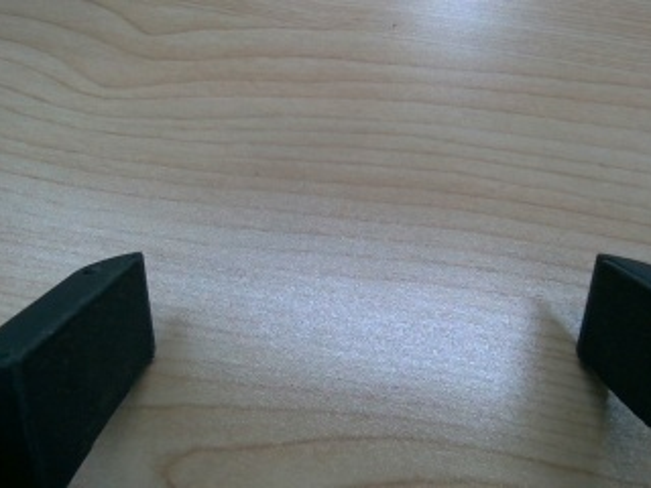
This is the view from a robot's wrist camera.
Input: How far away from the viewer does point <192, 409> sit? Tell me briefly.
Output: Approximately 11.0cm.
Input: Does the camera see point <318, 41> from a shorter distance than point <493, 403>?
Output: no
Input: Give the depth of point <25, 55> relative to the camera. Tell me briefly.
Output: About 16.8cm from the camera.
Input: Distance from camera to point <188, 214>: does it exceed 33cm?
Output: no
Input: Point <599, 72> or point <613, 279>, which one's closer? Tell me briefly.
Output: Point <613, 279> is nearer.
